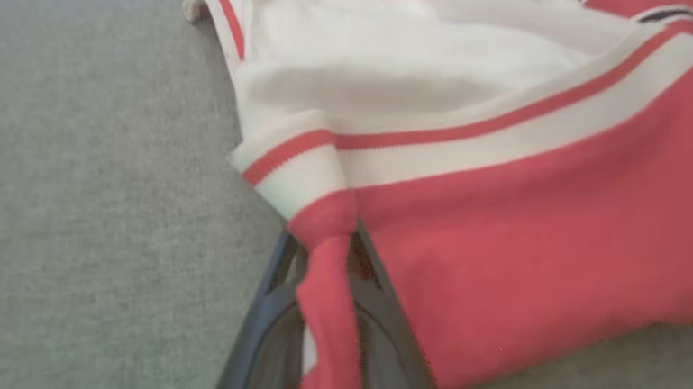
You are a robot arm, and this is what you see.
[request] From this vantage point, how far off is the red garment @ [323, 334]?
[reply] About 2.8 in
